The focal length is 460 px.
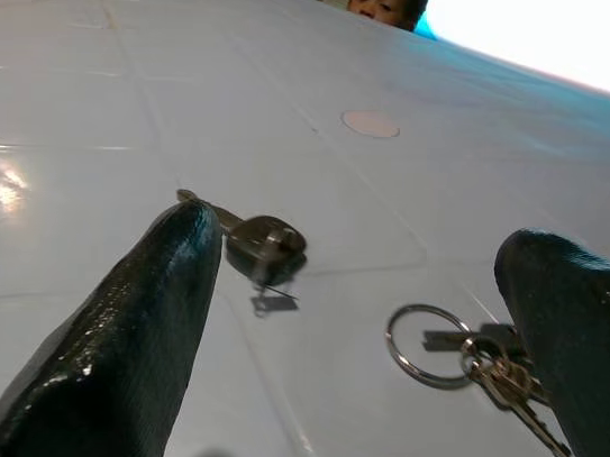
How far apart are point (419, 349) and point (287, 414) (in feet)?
0.199

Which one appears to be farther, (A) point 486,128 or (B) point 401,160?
(A) point 486,128

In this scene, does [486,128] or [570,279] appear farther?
[486,128]

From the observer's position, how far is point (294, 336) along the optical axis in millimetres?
174

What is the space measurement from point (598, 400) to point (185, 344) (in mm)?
68

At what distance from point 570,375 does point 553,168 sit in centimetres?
32.4

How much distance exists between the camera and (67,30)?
1.234 ft

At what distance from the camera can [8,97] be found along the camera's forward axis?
0.274 meters

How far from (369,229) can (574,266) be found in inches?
6.26

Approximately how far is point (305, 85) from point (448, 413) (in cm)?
29.8

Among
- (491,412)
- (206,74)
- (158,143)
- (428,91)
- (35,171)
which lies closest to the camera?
(491,412)

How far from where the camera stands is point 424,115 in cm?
38.8

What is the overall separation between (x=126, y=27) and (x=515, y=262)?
42.0 centimetres

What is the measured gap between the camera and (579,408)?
7.4cm

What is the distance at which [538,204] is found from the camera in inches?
11.71

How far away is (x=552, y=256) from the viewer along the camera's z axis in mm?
85

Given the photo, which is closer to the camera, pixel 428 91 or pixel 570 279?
pixel 570 279

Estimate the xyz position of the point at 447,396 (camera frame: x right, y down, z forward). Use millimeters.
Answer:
(52, 61, 164)

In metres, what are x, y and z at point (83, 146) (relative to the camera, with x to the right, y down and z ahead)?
(-0.119, -0.044, 0.248)

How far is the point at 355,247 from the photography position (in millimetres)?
223

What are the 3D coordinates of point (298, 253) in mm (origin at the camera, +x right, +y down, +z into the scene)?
(-3, 11, 205)

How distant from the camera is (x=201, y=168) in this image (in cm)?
25.2

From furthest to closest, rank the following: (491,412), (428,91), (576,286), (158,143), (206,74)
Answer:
(428,91) → (206,74) → (158,143) → (491,412) → (576,286)
